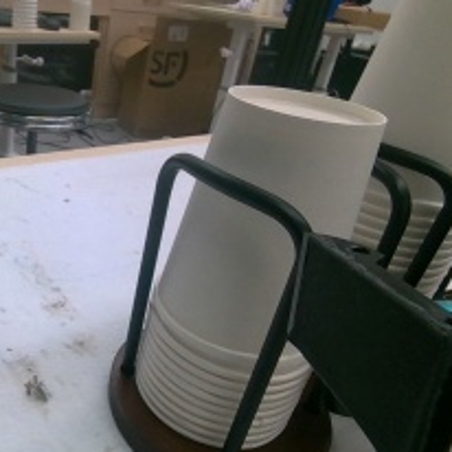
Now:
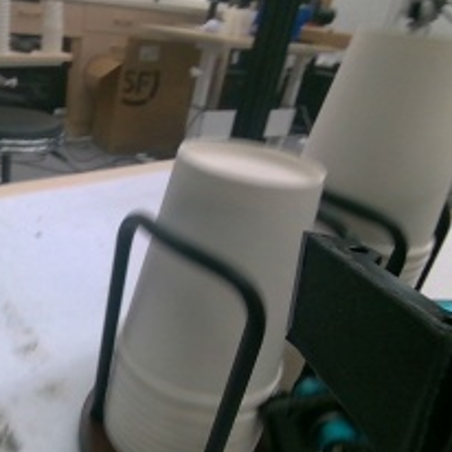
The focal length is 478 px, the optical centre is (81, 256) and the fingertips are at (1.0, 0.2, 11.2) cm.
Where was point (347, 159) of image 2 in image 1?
[399, 111]
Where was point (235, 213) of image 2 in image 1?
[289, 154]
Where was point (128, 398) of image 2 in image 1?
[160, 353]
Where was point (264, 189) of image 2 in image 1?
[321, 130]
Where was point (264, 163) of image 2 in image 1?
[319, 108]
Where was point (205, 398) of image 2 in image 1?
[241, 355]
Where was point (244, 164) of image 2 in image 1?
[297, 108]
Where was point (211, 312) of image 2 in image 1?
[258, 261]
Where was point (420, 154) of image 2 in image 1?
out of view
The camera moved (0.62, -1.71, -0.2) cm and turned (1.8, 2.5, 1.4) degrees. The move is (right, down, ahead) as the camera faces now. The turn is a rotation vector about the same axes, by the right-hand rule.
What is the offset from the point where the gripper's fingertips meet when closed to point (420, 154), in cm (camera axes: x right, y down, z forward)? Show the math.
In image 1: out of view, so can't triangulate
Depth ≈ 19.8 cm
Right of the camera ≈ 14.2 cm
Down from the camera ≈ -4.3 cm
Offset = (right, down, depth) - fingertips = (14.2, -4.3, 19.8) - (1.0, 0.2, 11.2) = (13.2, -4.5, 8.6) cm
Is that point where the fingertips would close? no
